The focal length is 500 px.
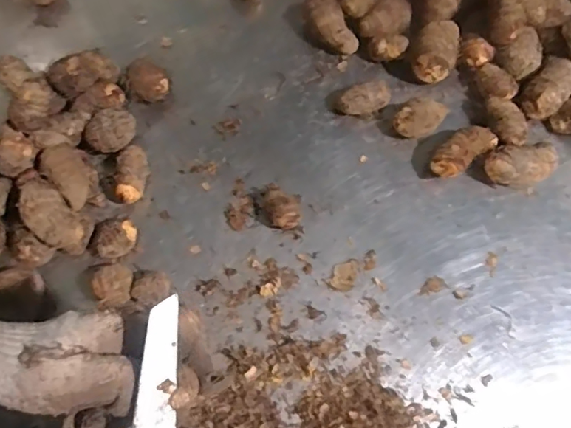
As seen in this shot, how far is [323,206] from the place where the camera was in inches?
22.80

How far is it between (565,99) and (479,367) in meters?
0.328

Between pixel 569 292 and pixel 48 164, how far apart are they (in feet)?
1.889

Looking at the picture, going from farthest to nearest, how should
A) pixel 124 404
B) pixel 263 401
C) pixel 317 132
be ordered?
pixel 317 132, pixel 263 401, pixel 124 404

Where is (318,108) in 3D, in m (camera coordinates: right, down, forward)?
(0.041, -0.132, 0.628)

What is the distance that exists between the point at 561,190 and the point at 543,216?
0.042 metres

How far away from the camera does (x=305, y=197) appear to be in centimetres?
58.2

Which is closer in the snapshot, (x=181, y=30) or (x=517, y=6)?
(x=517, y=6)

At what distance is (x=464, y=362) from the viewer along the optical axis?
0.523m

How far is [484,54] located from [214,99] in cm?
33.6

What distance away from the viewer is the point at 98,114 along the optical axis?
1.866 feet

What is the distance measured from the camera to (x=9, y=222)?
1.824ft

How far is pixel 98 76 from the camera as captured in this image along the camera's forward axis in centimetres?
58.1

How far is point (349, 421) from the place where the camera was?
494mm

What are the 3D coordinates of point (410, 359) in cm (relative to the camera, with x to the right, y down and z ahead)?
(12.9, 15.2, 52.3)

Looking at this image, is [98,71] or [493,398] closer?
[493,398]

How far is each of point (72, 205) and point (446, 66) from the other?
0.459 m

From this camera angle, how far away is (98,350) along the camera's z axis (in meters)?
0.299

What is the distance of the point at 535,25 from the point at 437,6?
117 millimetres

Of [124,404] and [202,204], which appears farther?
[202,204]

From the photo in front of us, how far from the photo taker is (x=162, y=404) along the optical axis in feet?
0.942

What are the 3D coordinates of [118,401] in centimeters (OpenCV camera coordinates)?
(-9.5, 10.6, 28.1)

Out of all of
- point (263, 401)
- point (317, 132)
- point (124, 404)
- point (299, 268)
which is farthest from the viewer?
point (317, 132)
